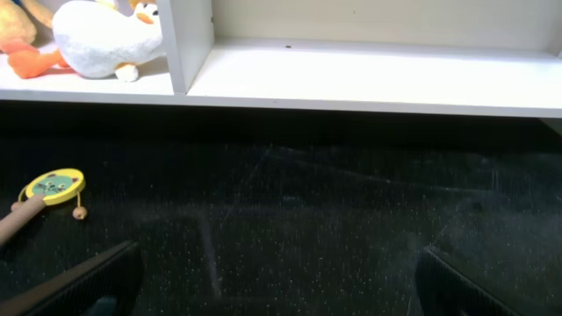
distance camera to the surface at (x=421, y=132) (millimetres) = 417
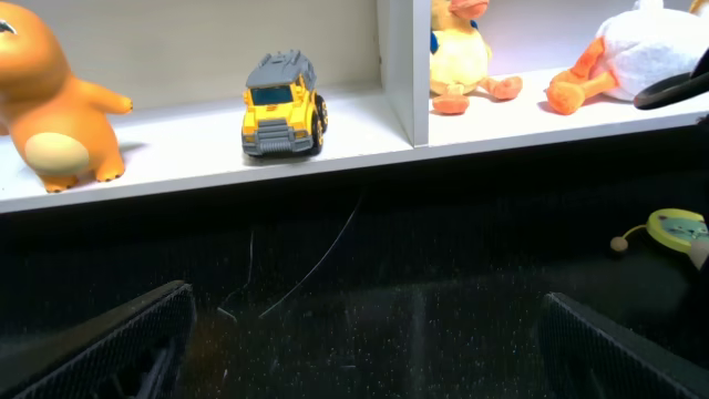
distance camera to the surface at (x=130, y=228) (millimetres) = 402
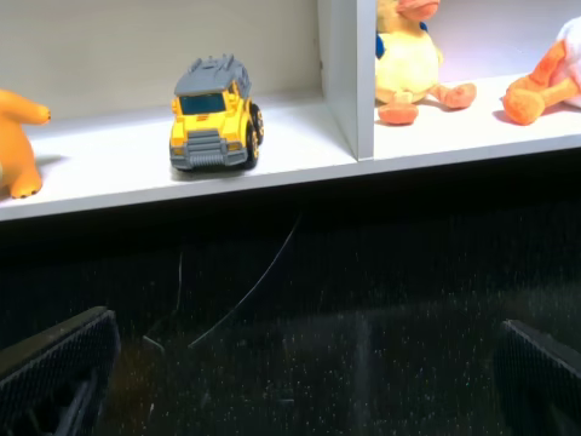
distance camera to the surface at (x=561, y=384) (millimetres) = 74
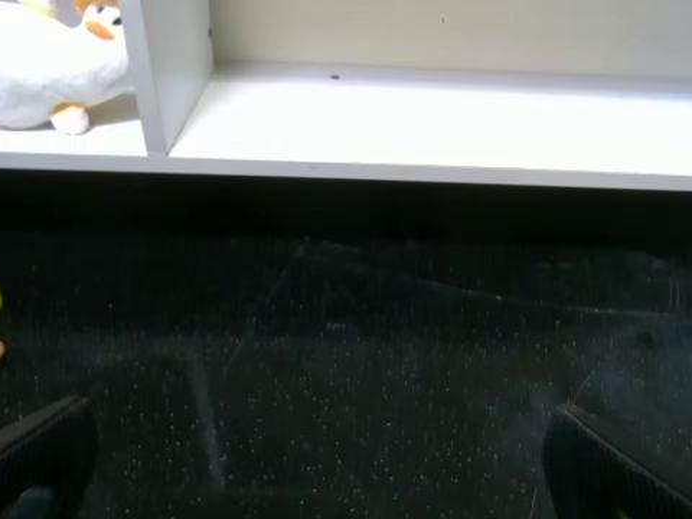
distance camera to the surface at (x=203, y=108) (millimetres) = 347
